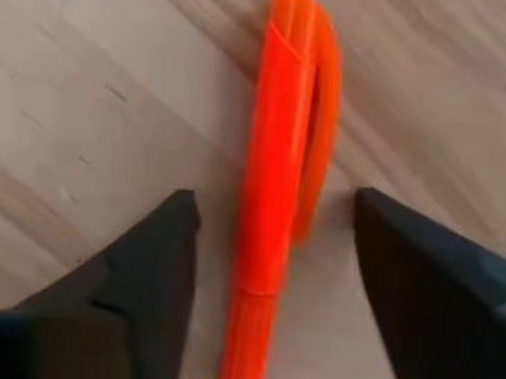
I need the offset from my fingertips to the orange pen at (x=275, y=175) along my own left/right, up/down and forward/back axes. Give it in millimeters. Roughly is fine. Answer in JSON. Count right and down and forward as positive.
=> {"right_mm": -3, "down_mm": -14, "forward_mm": -12}
